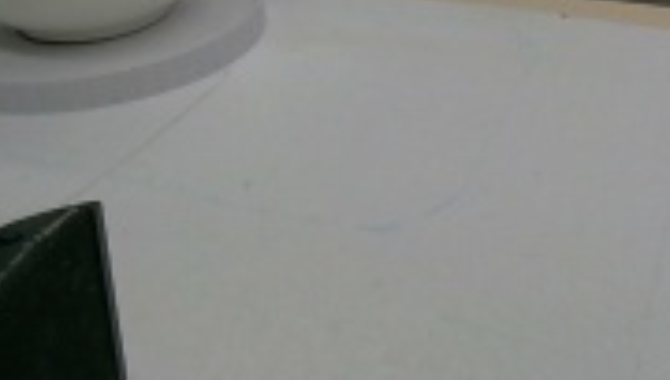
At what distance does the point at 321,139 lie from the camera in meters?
0.325

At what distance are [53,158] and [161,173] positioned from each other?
4.8 cm

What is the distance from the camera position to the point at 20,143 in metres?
0.341

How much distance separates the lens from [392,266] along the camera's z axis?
255mm

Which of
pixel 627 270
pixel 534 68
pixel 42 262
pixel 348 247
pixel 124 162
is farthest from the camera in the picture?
pixel 534 68

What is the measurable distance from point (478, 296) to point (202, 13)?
0.757 feet

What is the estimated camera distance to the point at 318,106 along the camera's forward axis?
34.7 cm

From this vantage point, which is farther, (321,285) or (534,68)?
(534,68)

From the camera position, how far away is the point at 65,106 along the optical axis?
0.360 m

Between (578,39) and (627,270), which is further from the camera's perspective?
(578,39)

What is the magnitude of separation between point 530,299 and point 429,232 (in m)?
0.045

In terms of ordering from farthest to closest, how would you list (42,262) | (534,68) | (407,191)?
(534,68) > (407,191) > (42,262)

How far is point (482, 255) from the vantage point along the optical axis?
25.6 centimetres

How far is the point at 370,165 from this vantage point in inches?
12.00

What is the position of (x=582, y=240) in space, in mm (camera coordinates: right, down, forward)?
(81, 16, 257)

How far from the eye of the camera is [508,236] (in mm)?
262

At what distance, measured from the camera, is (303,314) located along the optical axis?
0.789ft

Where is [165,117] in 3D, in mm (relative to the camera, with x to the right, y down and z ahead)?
(-70, -31, 351)

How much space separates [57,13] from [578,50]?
0.234 metres

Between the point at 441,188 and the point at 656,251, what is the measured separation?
79 mm

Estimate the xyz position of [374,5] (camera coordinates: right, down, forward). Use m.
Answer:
(0.022, -0.100, 0.439)

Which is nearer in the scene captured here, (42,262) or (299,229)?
(42,262)

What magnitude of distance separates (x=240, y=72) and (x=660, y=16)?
0.719 ft
